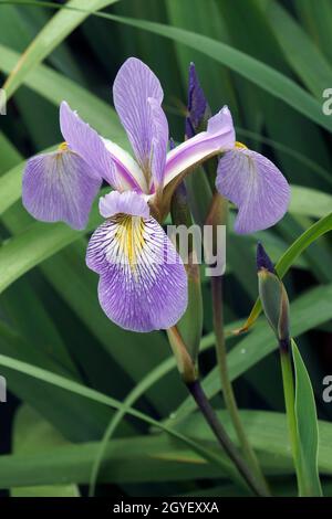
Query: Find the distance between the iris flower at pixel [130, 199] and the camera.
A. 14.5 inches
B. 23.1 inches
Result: A
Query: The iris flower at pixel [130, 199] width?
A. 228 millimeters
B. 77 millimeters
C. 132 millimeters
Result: B
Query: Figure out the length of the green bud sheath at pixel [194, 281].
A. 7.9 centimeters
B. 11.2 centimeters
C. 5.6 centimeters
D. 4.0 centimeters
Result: C
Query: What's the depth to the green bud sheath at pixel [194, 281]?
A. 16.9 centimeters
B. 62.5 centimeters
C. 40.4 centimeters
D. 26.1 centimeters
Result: C
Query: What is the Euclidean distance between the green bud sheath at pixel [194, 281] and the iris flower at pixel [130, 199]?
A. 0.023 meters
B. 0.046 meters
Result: B
